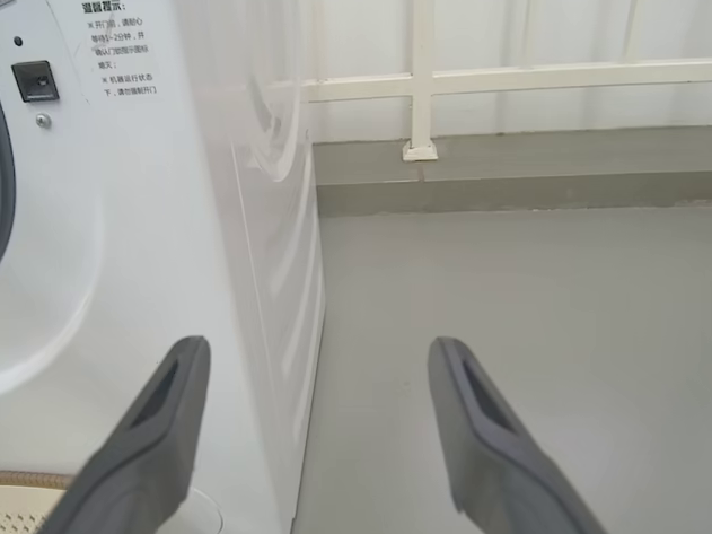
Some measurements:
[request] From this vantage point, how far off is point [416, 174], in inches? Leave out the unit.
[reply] 39.1
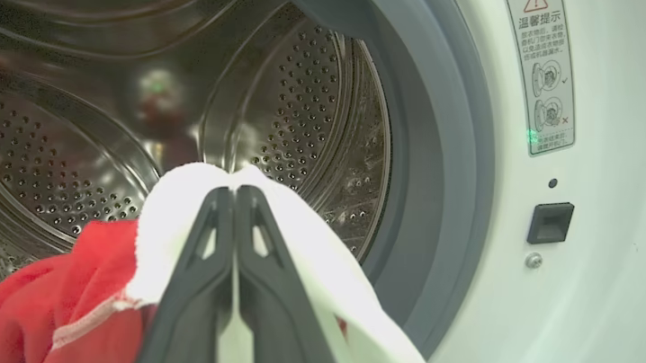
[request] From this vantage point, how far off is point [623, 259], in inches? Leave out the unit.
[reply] 9.1
